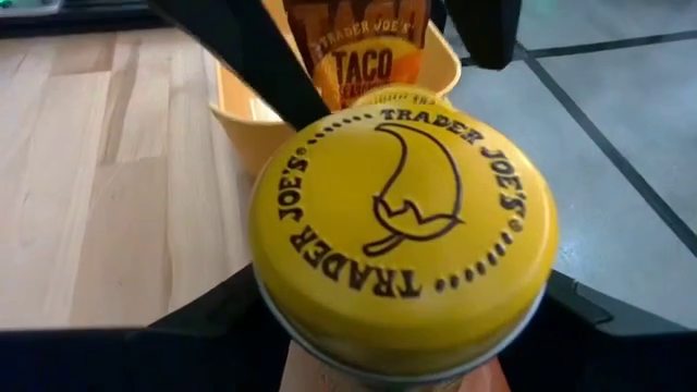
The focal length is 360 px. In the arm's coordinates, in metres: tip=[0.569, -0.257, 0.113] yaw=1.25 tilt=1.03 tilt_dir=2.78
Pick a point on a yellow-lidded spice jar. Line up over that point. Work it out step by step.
Yellow-lidded spice jar: pixel (402, 256)
Spot straight below the gripper: (382, 257)
Gap right in the image ≈ -0.006 m (measured parallel to the ground, though from here the point appears right of the landing spot)
Gap up in the image ≈ -0.026 m
Image right, in the arm's axes = (cos(yaw), sin(yaw)) = (cos(1.25), sin(1.25)) = (0.315, 0.949)
Image up, in the arm's axes = (-sin(yaw), cos(yaw)) = (-0.949, 0.315)
Move = gap right × image right + gap up × image up = -0.006 × (0.315, 0.949) + (-0.026) × (-0.949, 0.315) = (0.023, -0.014) m
Target = tip + move = (0.569, -0.257) + (0.023, -0.014) = (0.592, -0.271) m
Length of the move = √(0.023² + (-0.014)²) = 0.027 m
Lined up already (within 0.02 m)? 0.027 ≥ 0.02, so no
